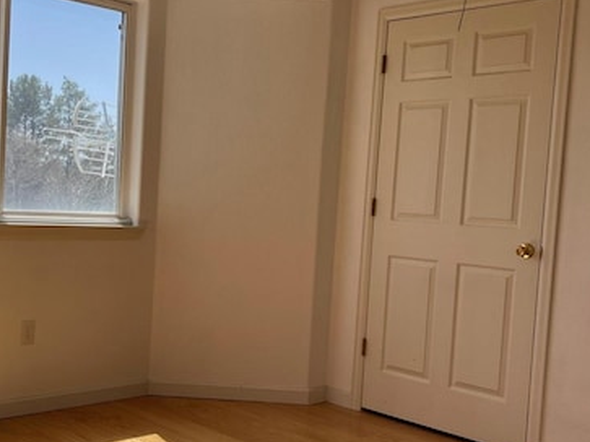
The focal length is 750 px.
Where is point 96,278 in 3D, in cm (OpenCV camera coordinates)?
(-99, 29, 366)

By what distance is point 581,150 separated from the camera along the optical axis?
3255 mm

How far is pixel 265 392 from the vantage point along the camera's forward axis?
3962 millimetres

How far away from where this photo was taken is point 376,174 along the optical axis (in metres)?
3.90

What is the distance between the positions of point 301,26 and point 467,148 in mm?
1051

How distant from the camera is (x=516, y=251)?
3.41 metres

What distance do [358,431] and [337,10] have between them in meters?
2.11

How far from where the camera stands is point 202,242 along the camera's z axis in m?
3.92

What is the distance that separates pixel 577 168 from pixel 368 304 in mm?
1223

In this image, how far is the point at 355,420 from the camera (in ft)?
12.4

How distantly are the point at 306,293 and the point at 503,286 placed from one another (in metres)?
1.00

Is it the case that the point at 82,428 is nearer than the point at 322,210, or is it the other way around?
the point at 82,428

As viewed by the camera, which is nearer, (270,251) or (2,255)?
(2,255)

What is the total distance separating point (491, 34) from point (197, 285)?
1880 millimetres

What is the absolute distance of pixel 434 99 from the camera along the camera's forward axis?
12.1 feet

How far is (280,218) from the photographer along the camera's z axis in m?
3.94

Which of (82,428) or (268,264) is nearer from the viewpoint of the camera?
(82,428)

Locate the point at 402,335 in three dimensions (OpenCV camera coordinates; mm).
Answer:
(526, 570, 3788)

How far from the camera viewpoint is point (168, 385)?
12.9ft

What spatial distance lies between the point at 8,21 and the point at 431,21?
1.99m

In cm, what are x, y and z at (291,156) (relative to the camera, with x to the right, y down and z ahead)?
(-2, -33, 392)
